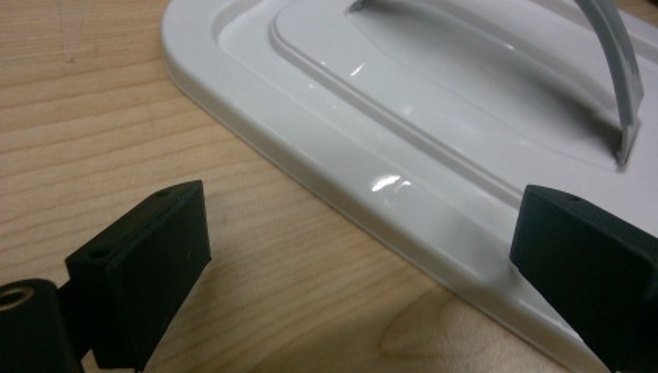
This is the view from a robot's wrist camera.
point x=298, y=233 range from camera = 111 mm
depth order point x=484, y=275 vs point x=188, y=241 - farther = point x=484, y=275
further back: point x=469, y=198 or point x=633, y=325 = point x=469, y=198
